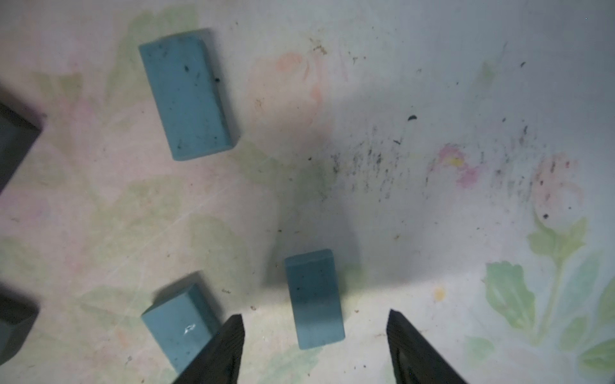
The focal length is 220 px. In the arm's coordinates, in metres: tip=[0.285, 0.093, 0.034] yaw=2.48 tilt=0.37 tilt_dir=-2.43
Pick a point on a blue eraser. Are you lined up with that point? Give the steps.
Blue eraser: at (310, 268)
Spot straight below the gripper: (308, 301)
Gap right in the image ~ 0.001 m
Gap up in the image ~ 0.016 m
Image right, in the arm's axes = (cos(yaw), sin(yaw)) = (cos(2.48), sin(2.48)) = (-0.789, 0.614)
Image up, in the arm's axes = (-sin(yaw), cos(yaw)) = (-0.614, -0.789)
Move = gap right * image right + gap up * image up = 0.001 * (-0.789, 0.614) + 0.016 * (-0.614, -0.789) = (-0.011, -0.012) m
New position = tip + move = (0.285, 0.093) + (-0.011, -0.012) = (0.274, 0.081) m
Length of the move = sqrt((-0.011)**2 + (-0.012)**2) = 0.016 m
Lined up (within 0.02 m)? 0.016 < 0.02, so yes
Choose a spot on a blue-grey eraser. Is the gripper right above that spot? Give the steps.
Blue-grey eraser: at (180, 320)
Spot straight below the gripper: (308, 301)
Gap right in the image ~ -0.062 m
Gap up in the image ~ -0.007 m
Image right, in the arm's axes = (cos(yaw), sin(yaw)) = (cos(2.48), sin(2.48)) = (-0.789, 0.614)
Image up, in the arm's axes = (-sin(yaw), cos(yaw)) = (-0.614, -0.789)
Move = gap right * image right + gap up * image up = -0.062 * (-0.789, 0.614) + (-0.007) * (-0.614, -0.789) = (0.053, -0.033) m
New position = tip + move = (0.285, 0.093) + (0.053, -0.033) = (0.338, 0.060) m
Length of the move = sqrt(0.053**2 + (-0.033)**2) = 0.062 m
Lined up (within 0.02 m)? 0.062 >= 0.02, so no
